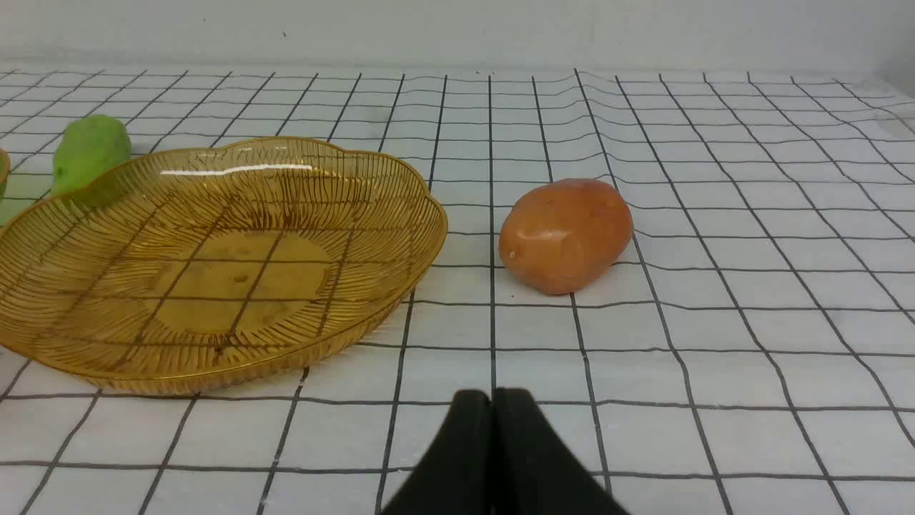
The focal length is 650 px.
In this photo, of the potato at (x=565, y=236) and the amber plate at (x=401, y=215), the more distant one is the amber plate.
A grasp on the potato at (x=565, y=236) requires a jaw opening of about 84 millimeters.
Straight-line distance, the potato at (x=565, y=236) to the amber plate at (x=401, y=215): 122 millimeters.
